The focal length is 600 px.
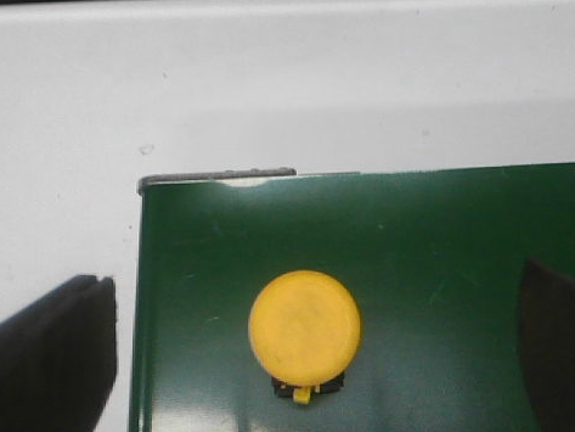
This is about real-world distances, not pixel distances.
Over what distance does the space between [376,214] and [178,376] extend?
0.116 m

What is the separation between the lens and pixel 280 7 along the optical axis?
0.411 metres

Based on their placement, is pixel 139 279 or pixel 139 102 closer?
pixel 139 279

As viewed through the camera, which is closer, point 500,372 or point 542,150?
point 500,372

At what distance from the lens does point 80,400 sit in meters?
0.102

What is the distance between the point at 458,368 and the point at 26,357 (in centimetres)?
21.7

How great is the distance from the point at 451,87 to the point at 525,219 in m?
0.132

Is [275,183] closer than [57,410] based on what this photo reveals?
No

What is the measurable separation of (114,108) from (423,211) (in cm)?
21.5

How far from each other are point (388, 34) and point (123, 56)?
0.589ft

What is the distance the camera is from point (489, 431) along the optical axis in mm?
257

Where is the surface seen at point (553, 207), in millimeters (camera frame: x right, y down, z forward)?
(130, -4, 287)

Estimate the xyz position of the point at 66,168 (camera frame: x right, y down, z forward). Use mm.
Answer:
(-136, -30, 378)

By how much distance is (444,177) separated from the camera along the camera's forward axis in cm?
29.5

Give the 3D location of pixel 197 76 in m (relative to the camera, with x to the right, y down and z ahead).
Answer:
(-0.060, -0.093, 0.396)

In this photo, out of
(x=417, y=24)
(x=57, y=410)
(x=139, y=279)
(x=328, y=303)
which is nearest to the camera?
(x=57, y=410)

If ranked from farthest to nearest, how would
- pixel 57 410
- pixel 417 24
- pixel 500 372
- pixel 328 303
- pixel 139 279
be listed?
pixel 417 24 > pixel 139 279 > pixel 500 372 > pixel 328 303 > pixel 57 410

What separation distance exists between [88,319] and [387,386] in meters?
0.188

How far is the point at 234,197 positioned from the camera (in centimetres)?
29.6

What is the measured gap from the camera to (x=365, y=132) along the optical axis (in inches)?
14.87

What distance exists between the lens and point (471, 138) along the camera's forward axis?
1.224 ft

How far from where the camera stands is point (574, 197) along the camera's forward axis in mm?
288

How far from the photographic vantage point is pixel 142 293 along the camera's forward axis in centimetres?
28.5
